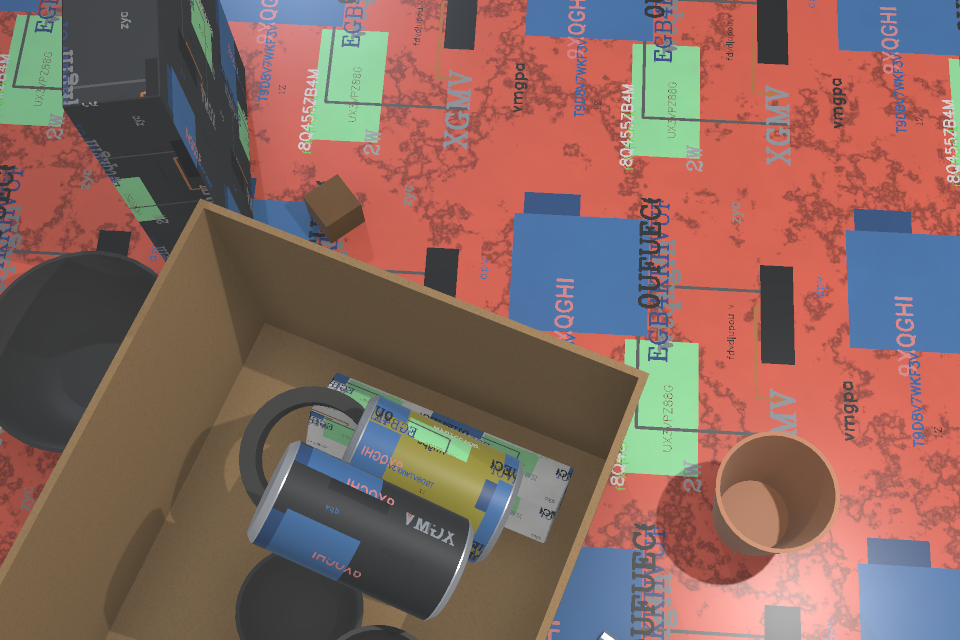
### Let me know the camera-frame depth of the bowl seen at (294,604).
90.8 centimeters

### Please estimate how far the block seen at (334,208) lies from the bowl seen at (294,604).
30.6 centimeters

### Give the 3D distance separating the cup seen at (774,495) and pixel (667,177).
27.4 centimeters

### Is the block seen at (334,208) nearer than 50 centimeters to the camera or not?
no

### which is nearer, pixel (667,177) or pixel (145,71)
pixel (145,71)

